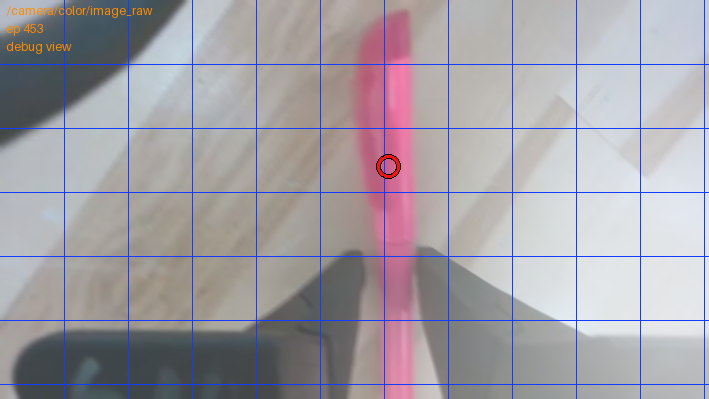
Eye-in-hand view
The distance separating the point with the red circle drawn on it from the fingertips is 4cm.
